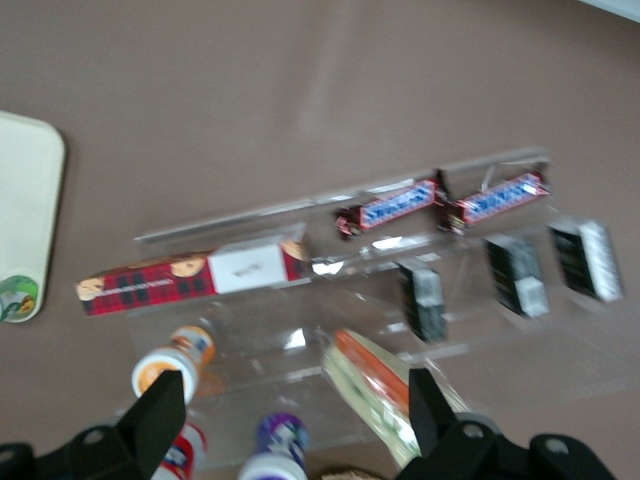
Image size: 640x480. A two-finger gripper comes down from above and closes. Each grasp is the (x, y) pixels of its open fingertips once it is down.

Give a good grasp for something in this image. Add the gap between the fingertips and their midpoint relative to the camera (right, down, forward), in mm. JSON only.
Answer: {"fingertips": [[194, 246], [206, 302]], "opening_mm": 65, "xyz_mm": [-138, 38, 429]}

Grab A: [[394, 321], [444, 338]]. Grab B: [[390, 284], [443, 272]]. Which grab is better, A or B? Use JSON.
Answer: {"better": "B", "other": "blocked"}

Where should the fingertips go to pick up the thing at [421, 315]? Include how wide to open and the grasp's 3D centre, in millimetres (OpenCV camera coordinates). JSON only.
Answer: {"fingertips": [[394, 304], [445, 294]], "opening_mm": 53, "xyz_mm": [99, 61, 398]}

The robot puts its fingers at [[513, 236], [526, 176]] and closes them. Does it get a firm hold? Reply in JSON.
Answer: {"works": false, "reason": "finger_hits_object"}

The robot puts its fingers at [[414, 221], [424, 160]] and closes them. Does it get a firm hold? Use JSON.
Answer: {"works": true}

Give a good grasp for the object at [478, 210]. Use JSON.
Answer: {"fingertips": [[418, 215], [437, 166]]}

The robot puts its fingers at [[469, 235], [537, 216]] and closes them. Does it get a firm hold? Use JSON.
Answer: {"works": false, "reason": "slips"}

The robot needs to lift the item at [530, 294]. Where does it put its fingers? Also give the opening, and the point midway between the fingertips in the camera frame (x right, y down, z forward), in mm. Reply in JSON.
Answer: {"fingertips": [[507, 316], [518, 231]], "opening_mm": 89, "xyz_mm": [194, 35, 395]}

